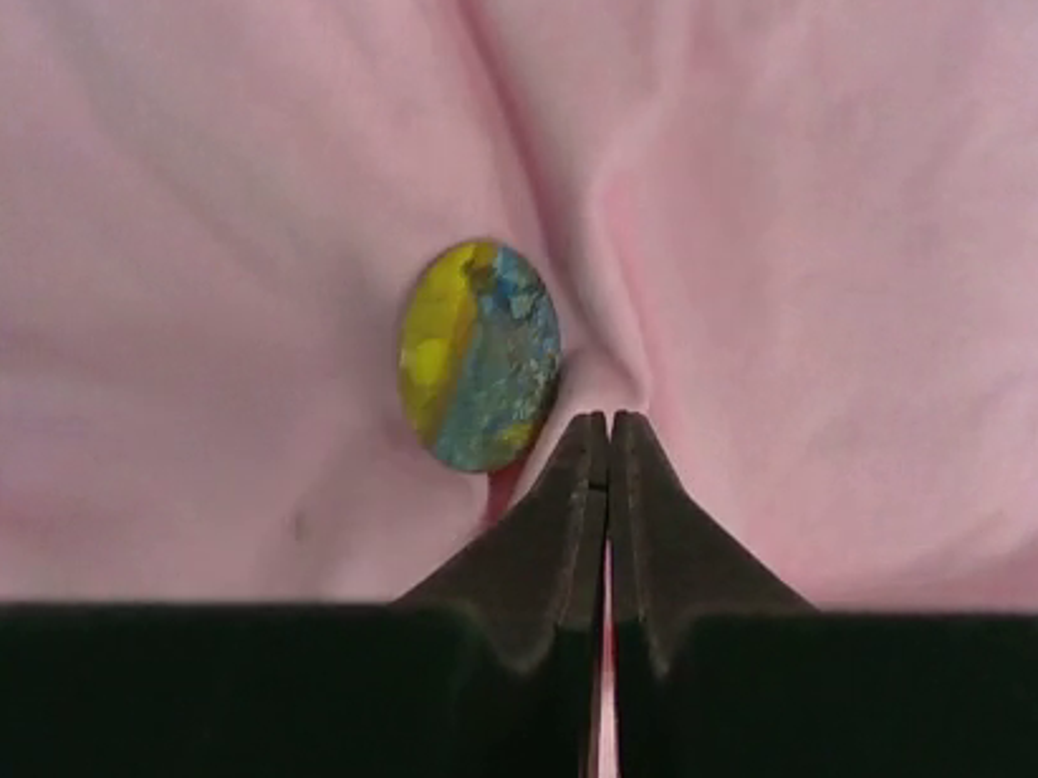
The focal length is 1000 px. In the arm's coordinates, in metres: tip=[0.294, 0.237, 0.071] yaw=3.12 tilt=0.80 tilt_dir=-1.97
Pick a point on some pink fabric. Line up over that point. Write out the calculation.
Pink fabric: at (948, 140)
Going straight down, the gripper lands at: (527, 375)
Gap right in the image ≈ 0.102 m
Gap up in the image ≈ 0.046 m
Image right, in the arm's axes = (cos(yaw), sin(yaw)) = (cos(3.12), sin(3.12)) = (-1.000, 0.022)
Image up, in the arm's axes = (-sin(yaw), cos(yaw)) = (-0.022, -1.000)
Move = gap right × image right + gap up × image up = 0.102 × (-1.000, 0.022) + 0.046 × (-0.022, -1.000) = (-0.103, -0.044) m
New position = tip + move = (0.294, 0.237) + (-0.103, -0.044) = (0.191, 0.193) m
Length of the move = √((-0.103)² + (-0.044)²) = 0.112 m
Lined up before the move (within 0.02 m)? 0.112 ≥ 0.02, so no
